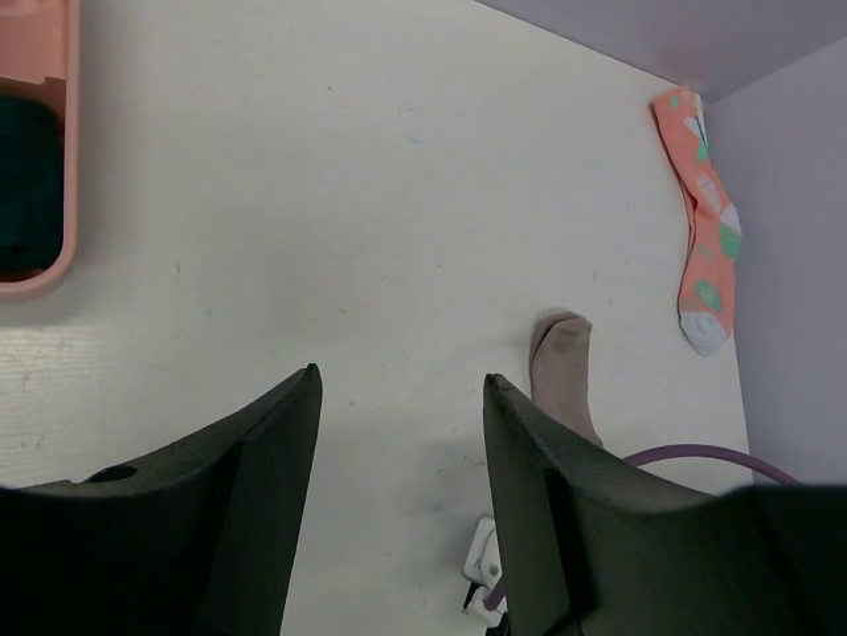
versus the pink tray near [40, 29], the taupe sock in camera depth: farther
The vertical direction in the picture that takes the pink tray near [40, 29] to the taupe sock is down.
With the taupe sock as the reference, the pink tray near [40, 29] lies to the left in the picture.
